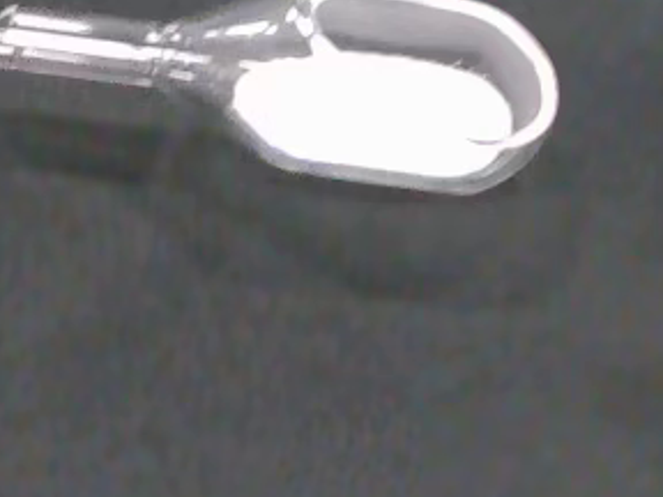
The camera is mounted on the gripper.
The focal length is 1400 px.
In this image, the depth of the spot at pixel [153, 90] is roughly 26.7cm.
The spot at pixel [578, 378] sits 23.5cm from the camera.
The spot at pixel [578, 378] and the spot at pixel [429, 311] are 2.7cm apart.
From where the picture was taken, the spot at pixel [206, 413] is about 22.8cm away.
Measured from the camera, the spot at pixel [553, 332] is 24.0cm away.
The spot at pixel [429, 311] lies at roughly 24.1cm from the camera.
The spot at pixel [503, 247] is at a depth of 24.9cm.
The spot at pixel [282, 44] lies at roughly 24.7cm from the camera.
